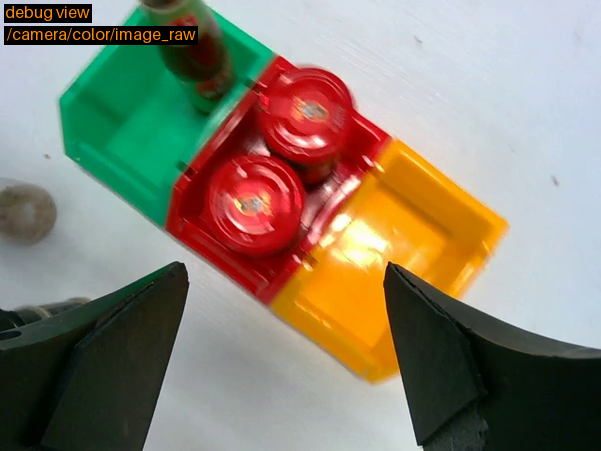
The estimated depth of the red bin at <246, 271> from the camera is 0.33 metres.
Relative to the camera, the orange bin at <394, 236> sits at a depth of 0.37 metres.
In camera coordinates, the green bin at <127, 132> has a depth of 0.38 metres.
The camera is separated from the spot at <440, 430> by 0.09 metres.
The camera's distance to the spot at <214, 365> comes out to 0.36 metres.
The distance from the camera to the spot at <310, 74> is 0.24 metres.
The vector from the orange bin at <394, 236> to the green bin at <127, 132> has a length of 0.29 metres.
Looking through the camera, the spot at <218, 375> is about 0.36 metres away.
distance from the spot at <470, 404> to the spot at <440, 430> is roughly 0.02 metres
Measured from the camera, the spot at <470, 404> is 0.07 metres away.
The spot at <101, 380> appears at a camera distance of 0.09 metres.
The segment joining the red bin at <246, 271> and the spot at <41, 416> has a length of 0.26 metres.
